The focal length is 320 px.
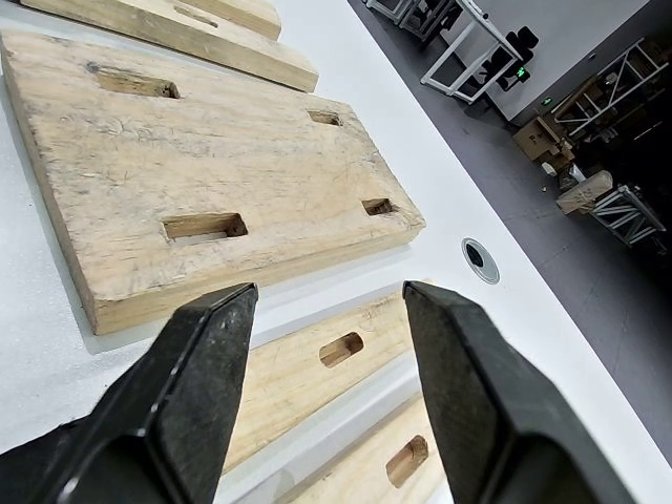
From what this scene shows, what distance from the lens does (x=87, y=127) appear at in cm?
13.4

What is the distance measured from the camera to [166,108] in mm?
166

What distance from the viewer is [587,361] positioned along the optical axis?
36.7 cm

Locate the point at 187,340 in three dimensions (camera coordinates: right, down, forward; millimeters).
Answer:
(-30, 14, 65)

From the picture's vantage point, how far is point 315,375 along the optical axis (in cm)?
14.5

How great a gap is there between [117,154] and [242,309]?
10.1 centimetres

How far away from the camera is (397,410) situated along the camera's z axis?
0.570 feet

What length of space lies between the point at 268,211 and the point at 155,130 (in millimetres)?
64

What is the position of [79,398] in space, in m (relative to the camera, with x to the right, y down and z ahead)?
(-0.088, 0.044, 0.110)

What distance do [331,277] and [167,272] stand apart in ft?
0.34

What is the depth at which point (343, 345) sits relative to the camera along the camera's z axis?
0.17 metres

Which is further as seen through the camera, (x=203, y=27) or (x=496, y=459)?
(x=203, y=27)

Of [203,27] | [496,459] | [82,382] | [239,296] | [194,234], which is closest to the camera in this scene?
[496,459]

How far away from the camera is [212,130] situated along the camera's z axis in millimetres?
177

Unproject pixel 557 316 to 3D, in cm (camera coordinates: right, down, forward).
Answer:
(26.7, 5.4, 38.1)

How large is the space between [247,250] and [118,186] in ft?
0.18

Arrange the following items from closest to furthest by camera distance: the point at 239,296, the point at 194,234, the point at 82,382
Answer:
the point at 239,296
the point at 82,382
the point at 194,234

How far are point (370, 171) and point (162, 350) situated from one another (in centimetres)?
22.4

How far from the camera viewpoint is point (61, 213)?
112 mm

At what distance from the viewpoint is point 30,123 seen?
0.12 metres

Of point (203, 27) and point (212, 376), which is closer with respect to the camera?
point (212, 376)

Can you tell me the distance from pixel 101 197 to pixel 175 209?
0.086ft

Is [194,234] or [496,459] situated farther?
[194,234]
